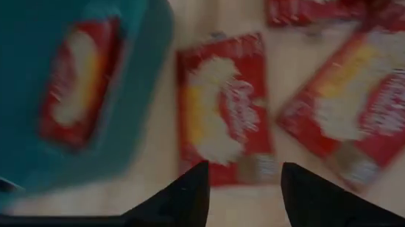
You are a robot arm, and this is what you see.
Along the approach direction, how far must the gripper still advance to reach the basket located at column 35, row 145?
~7.1 in
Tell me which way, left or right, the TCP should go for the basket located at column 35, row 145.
left
